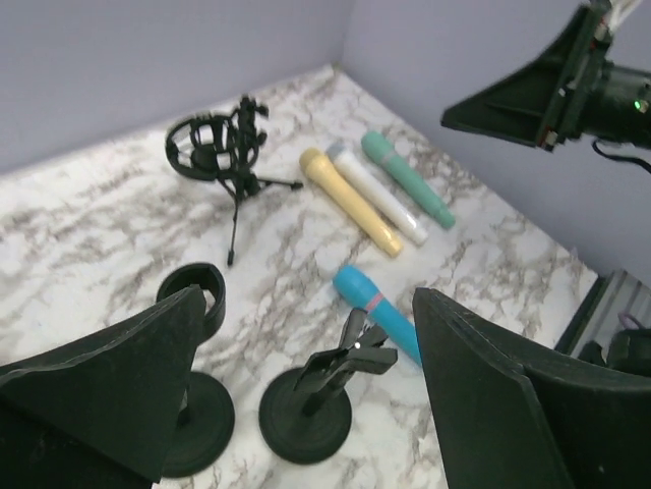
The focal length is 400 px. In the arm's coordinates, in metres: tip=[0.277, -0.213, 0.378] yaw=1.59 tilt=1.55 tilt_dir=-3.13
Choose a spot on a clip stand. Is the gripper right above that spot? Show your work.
Clip stand: pixel (306, 412)
Spot straight below the gripper: (248, 470)
Gap right in the image ~ 0.058 m
Gap up in the image ~ 0.058 m
Image right, in the arm's axes = (cos(yaw), sin(yaw)) = (cos(1.59), sin(1.59)) = (-0.019, 1.000)
Image up, in the arm's axes = (-sin(yaw), cos(yaw)) = (-1.000, -0.019)
Move = gap right * image right + gap up * image up = 0.058 * (-0.019, 1.000) + 0.058 * (-1.000, -0.019) = (-0.059, 0.057) m
Goal = tip + move = (0.277, -0.213) + (-0.059, 0.057) = (0.218, -0.156) m
Distance to move = sqrt((-0.059)**2 + 0.057**2) = 0.082 m
Lined up (within 0.02 m)? 0.082 >= 0.02, so no
